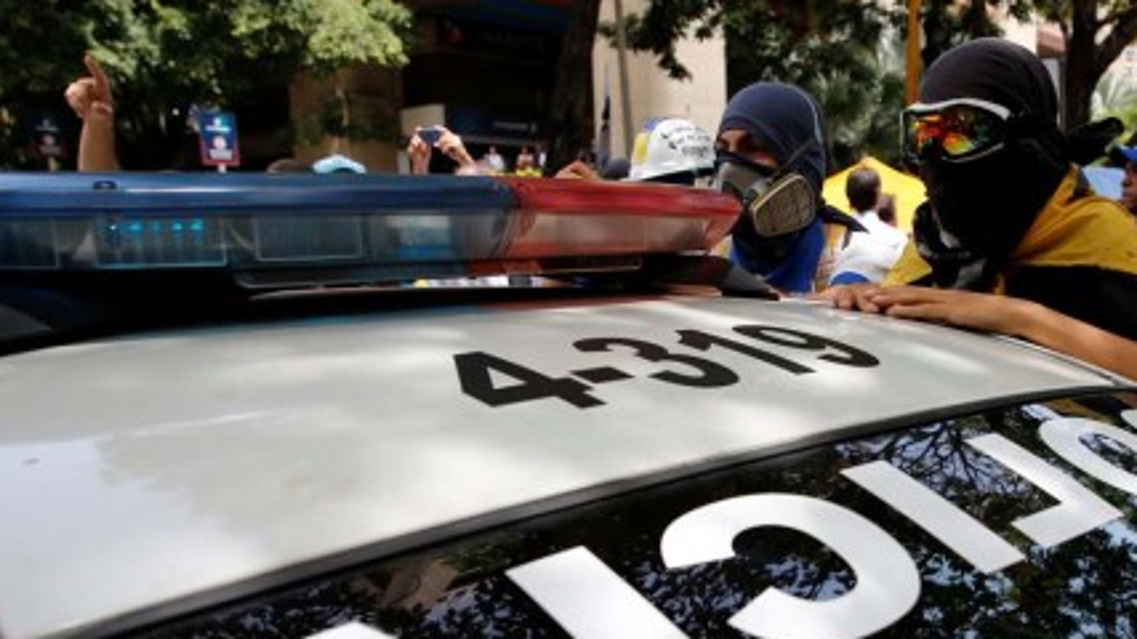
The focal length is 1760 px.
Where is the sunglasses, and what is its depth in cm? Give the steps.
Pixel: (951, 131)
Edges: (901, 137), (1010, 121)
Size in the image = sqrt((1010 - 901)^2 + (137 - 121)^2) = 110 px
Real size: about 13.5 cm
Distance from the camera = focal length * real size / size in the image = 1760 * 13.5 / 110 = 216.0 cm
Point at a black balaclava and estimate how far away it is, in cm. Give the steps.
Pixel: (999, 174)
Edges: (983, 259), (1005, 41)
Size in the image = sqrt((1005 - 983)^2 + (259 - 41)^2) = 219 px
Real size: about 26.9 cm
Distance from the camera = focal length * real size / size in the image = 1760 * 26.9 / 219 = 216.2 cm
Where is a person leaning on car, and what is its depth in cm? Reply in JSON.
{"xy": [1034, 235], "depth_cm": 214.3}
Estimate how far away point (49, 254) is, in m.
1.439
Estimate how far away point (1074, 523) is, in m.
1.411
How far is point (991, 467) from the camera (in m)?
1.433
